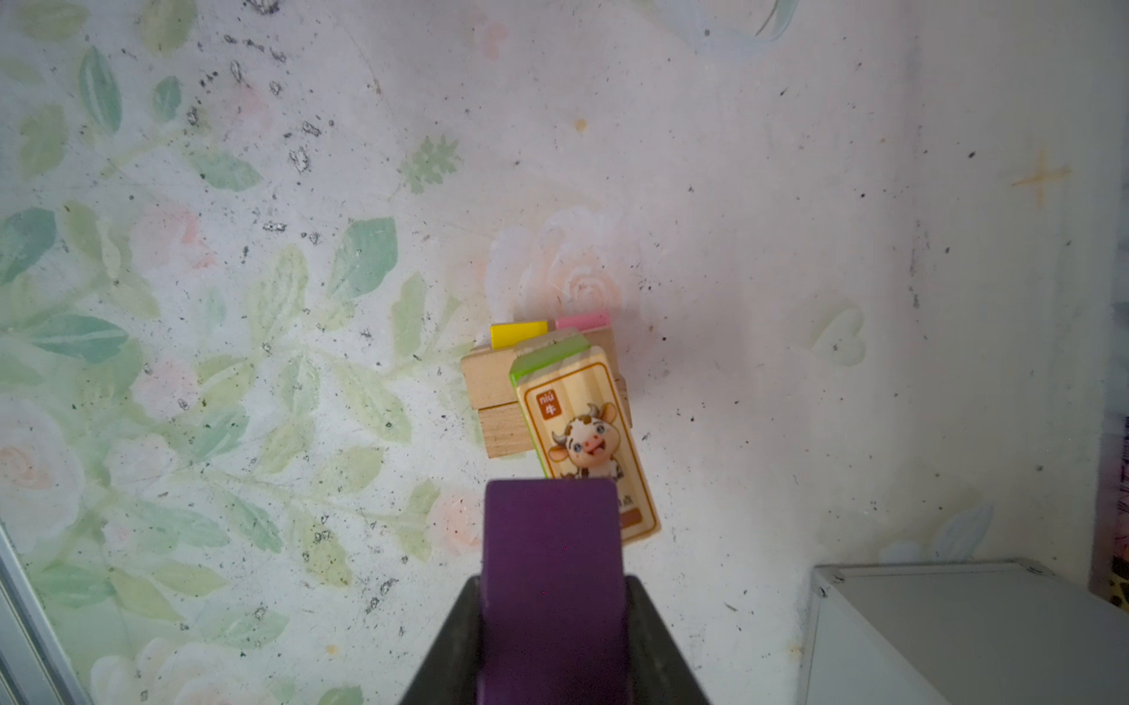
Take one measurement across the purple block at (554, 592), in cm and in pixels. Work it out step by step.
Real span ≈ 2.9 cm
Edge pixels: (481, 592), (625, 592)
Span in the image = 625 − 481 = 144 px
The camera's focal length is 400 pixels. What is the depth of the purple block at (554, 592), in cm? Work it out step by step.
Distance from the camera = focal length × real span / span in the image = 400 × 2.9 / 144 = 8.1 cm
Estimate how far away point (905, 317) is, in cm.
24.1
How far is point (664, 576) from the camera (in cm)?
26.8
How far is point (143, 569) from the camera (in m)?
0.25
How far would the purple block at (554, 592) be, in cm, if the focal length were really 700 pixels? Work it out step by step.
Distance from the camera = focal length × real span / span in the image = 700 × 2.9 / 144 = 14.1 cm
